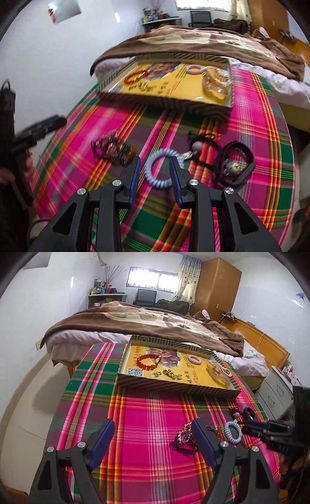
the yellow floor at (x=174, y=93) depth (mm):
241
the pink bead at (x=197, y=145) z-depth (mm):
150
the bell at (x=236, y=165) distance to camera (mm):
118
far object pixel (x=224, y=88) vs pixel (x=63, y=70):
pixel (x=63, y=70)
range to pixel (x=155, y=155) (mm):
164
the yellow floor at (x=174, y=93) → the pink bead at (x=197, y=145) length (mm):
134
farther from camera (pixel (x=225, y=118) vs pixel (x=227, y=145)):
pixel (x=225, y=118)
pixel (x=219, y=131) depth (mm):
167
